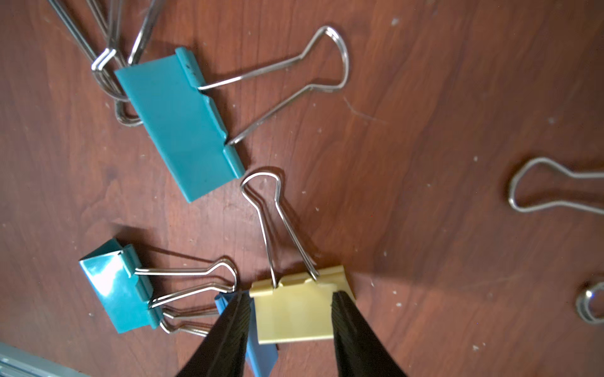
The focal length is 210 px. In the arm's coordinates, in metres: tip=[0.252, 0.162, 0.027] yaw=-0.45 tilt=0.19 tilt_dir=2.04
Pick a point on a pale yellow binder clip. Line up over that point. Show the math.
Pale yellow binder clip: at (292, 304)
Spot straight below the gripper: (297, 285)
Offset right in the image ≈ -0.002 m
Offset up in the image ≈ -0.008 m
Image right, in the arm's axes = (cos(yaw), sin(yaw)) = (cos(-0.45), sin(-0.45)) = (0.900, -0.435)
Image up, in the arm's axes = (-sin(yaw), cos(yaw)) = (0.435, 0.900)
Move = offset right × image right + offset up × image up = -0.002 × (0.900, -0.435) + (-0.008) × (0.435, 0.900) = (-0.005, -0.006) m
Goal = tip + move = (0.252, 0.162) + (-0.005, -0.006) = (0.247, 0.156) m
Distance to move = √((-0.005)² + (-0.006)²) = 0.008 m
Lined up already (within 0.02 m)? 0.008 < 0.02, so yes
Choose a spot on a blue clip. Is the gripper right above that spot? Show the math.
Blue clip: at (261, 355)
Spot straight below the gripper: (297, 285)
Offset right in the image ≈ -0.020 m
Offset up in the image ≈ -0.044 m
Image right, in the arm's axes = (cos(yaw), sin(yaw)) = (cos(-0.45), sin(-0.45)) = (0.900, -0.435)
Image up, in the arm's axes = (-sin(yaw), cos(yaw)) = (0.435, 0.900)
Move = offset right × image right + offset up × image up = -0.020 × (0.900, -0.435) + (-0.044) × (0.435, 0.900) = (-0.037, -0.031) m
Goal = tip + move = (0.252, 0.162) + (-0.037, -0.031) = (0.215, 0.131) m
Distance to move = √((-0.037)² + (-0.031)²) = 0.048 m
Lined up (within 0.02 m)? 0.048 ≥ 0.02, so no
